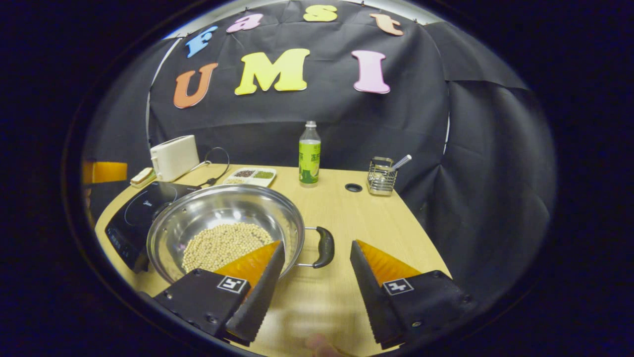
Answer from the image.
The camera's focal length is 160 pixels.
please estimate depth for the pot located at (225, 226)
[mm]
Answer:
287 mm
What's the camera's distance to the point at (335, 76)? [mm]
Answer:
567 mm
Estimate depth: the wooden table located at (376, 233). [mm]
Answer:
308 mm
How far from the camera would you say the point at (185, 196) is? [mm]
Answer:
260 mm
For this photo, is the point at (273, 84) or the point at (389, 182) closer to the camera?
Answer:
the point at (389, 182)
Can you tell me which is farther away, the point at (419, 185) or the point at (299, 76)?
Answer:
the point at (419, 185)
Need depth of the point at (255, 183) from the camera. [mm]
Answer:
462 mm
